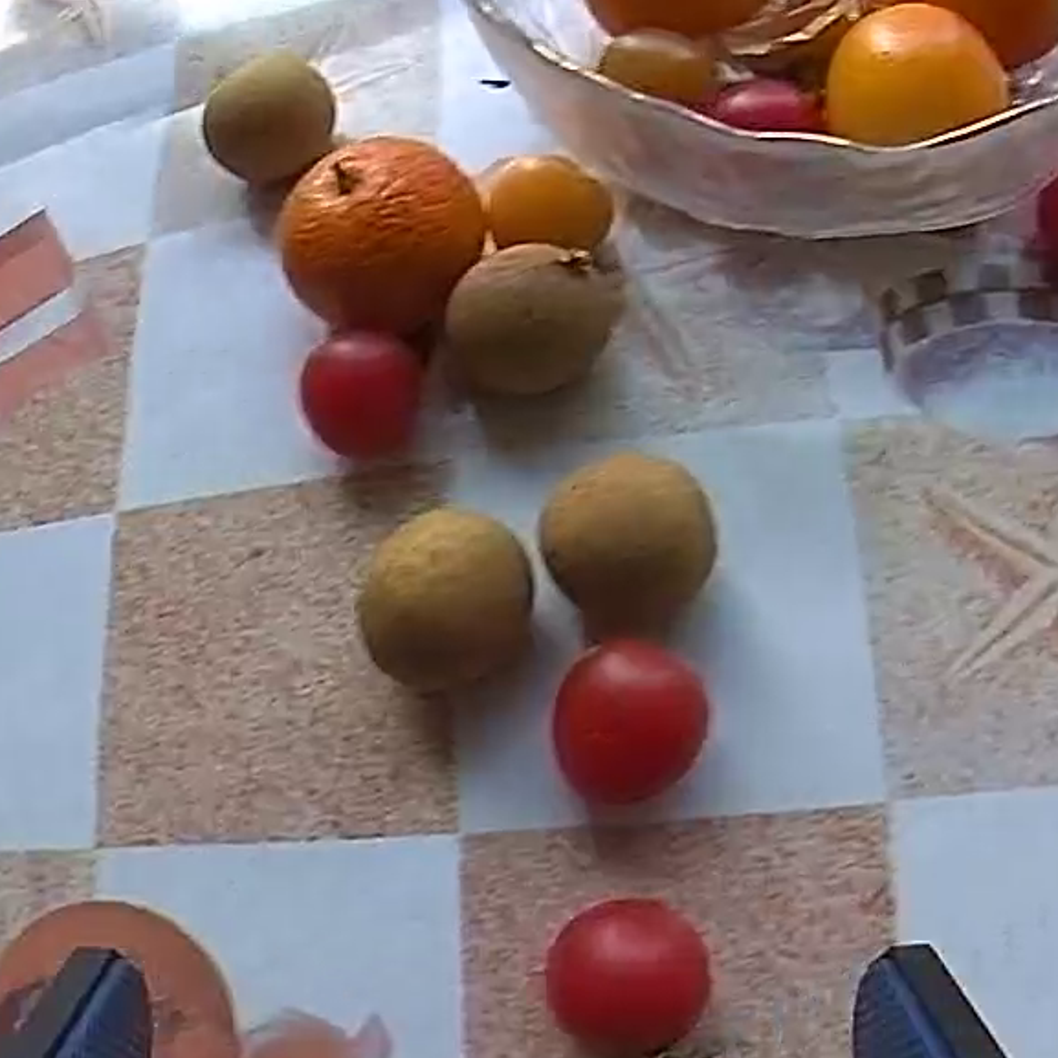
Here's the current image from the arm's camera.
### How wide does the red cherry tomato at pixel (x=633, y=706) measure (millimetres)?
Around 22 mm across.

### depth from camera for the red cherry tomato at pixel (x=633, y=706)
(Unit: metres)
The camera is 0.155 m from the red cherry tomato at pixel (x=633, y=706).

